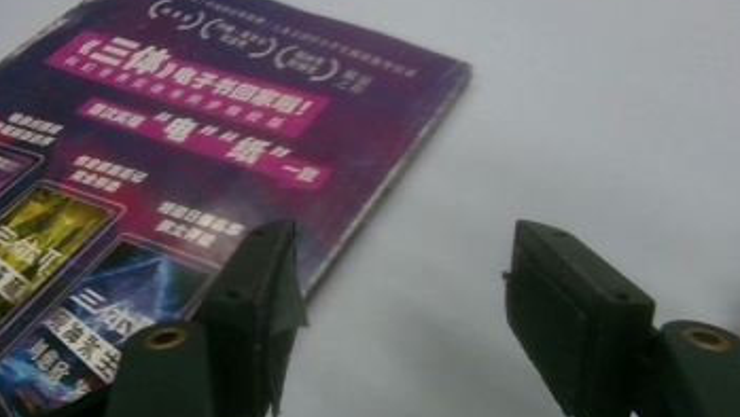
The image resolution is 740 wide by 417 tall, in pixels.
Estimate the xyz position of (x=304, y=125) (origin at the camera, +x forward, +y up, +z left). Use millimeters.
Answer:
(174, 31, 25)

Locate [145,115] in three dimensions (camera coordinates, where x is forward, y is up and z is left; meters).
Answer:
(0.184, 0.037, 0.090)

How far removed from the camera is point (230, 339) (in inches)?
2.71

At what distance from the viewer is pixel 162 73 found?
0.650 feet

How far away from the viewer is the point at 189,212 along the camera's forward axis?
0.155 meters

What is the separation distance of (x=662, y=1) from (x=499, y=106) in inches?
4.04

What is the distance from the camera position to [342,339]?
13.4 cm

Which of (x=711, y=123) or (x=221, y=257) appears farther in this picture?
(x=711, y=123)

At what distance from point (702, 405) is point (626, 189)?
4.61 inches

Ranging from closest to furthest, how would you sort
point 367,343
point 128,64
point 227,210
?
point 367,343 < point 227,210 < point 128,64

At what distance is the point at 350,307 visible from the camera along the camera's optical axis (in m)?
0.139

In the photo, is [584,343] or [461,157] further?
[461,157]

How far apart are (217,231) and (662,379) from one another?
12.7 cm

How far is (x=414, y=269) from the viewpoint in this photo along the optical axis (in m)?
0.145

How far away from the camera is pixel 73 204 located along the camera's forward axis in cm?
16.1

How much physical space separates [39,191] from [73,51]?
82 millimetres

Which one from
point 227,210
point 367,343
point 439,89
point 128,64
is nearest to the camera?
point 367,343

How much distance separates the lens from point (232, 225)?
151mm

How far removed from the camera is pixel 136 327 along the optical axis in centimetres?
13.4

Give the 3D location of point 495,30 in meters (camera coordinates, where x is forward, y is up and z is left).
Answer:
(0.208, 0.079, -0.055)

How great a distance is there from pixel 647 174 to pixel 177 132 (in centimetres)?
17.2

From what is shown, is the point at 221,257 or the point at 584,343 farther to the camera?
the point at 221,257

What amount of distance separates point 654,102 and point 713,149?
0.089ft
